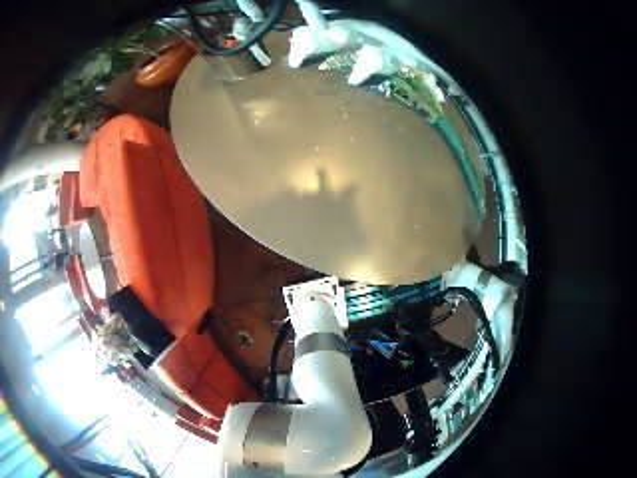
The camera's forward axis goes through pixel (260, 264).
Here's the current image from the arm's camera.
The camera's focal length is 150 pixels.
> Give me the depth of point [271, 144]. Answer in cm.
Around 20.4 cm.
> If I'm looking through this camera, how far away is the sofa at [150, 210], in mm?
The sofa at [150, 210] sits about 548 mm away.
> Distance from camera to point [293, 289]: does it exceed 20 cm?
yes
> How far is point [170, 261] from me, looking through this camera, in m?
Looks like 0.683 m.
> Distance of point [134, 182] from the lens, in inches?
Its depth is about 18.2 in.
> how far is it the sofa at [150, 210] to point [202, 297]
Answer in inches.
I get 26.6 in.
